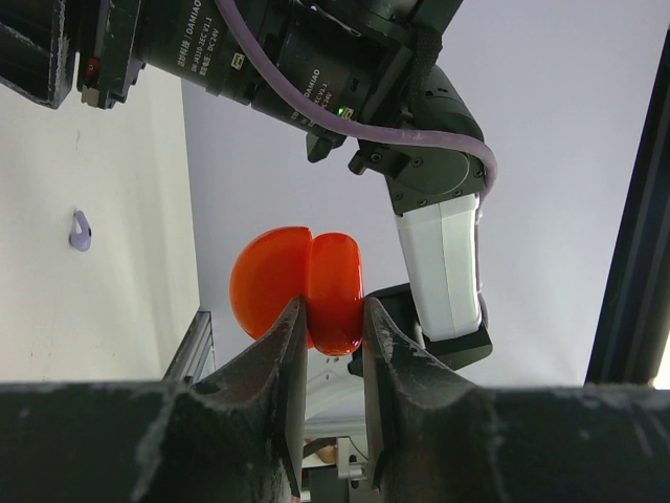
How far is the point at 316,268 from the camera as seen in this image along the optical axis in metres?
0.137

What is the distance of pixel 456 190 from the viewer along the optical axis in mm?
248

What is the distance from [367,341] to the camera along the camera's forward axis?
0.122 m

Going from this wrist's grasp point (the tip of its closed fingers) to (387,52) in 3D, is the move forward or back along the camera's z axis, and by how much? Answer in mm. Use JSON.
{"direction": "forward", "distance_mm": 45}

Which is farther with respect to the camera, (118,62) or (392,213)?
(392,213)

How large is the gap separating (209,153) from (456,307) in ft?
1.888

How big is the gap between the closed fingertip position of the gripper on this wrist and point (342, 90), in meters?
0.108

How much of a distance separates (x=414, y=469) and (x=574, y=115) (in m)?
0.955

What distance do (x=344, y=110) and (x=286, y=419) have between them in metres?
0.160

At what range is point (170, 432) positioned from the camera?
34mm

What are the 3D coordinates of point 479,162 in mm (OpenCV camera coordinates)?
(79, -50, 233)

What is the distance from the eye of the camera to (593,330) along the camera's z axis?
1002 millimetres

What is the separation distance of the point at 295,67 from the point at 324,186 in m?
0.615

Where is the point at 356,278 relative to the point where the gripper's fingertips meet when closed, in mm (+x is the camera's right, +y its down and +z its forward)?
(7, -10, -11)

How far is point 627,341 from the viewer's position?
7.566 feet

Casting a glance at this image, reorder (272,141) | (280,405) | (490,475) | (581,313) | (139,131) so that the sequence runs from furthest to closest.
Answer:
1. (581,313)
2. (272,141)
3. (139,131)
4. (280,405)
5. (490,475)

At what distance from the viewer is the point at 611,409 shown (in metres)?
0.033

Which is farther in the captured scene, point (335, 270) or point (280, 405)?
point (335, 270)

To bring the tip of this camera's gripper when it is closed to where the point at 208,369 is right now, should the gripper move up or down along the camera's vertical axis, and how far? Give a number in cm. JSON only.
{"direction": "down", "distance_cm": 21.6}

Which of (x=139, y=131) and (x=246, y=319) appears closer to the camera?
(x=246, y=319)

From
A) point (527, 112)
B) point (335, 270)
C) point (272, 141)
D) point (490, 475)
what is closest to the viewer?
point (490, 475)

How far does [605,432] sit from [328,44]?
19.4 cm

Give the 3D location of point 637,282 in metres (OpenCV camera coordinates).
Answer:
(1.648, 0.177, 2.252)

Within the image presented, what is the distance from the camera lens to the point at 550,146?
0.845m

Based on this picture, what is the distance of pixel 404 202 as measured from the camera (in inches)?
9.93

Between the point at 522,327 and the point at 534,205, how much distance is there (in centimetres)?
29.4

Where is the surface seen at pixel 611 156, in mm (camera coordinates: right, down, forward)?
(584, -203, 873)
